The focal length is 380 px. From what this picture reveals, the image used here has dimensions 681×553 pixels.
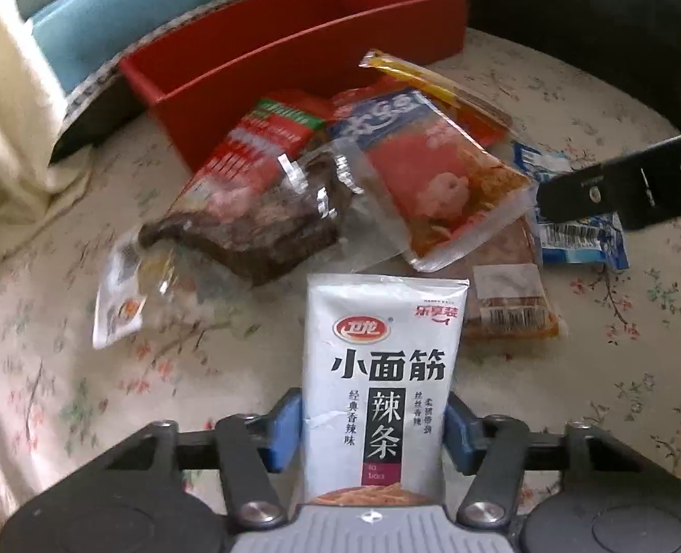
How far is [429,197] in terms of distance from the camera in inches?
6.93

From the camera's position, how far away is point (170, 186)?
0.254 metres

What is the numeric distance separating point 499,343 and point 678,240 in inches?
7.11

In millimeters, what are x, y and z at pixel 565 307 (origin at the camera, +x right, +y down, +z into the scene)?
(119, 14, 177)

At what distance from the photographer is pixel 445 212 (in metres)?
0.174

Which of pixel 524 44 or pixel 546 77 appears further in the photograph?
pixel 524 44

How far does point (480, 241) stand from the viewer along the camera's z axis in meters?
0.173

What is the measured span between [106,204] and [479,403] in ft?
0.959

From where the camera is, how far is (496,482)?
2.52 inches

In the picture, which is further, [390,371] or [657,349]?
[657,349]

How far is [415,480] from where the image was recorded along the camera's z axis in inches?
4.55

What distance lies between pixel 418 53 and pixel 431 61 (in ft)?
0.074

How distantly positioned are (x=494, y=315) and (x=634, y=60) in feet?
1.135

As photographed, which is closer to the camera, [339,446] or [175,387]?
[339,446]

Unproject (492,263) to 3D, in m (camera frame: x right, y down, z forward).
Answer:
(0.074, -0.007, 0.176)

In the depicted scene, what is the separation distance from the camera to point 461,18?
0.284 meters

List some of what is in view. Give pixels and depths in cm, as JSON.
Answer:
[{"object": "dark meat packet", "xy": [265, 231], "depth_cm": 18.1}, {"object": "long red box", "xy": [286, 51], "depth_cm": 22.3}, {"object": "blue cushion", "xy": [111, 31], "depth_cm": 26.0}, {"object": "white spicy-strip snack packet", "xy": [381, 364], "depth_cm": 12.5}, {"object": "red-and-blue packet", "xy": [430, 169], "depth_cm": 18.0}]

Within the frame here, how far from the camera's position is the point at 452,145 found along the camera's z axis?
7.16 inches
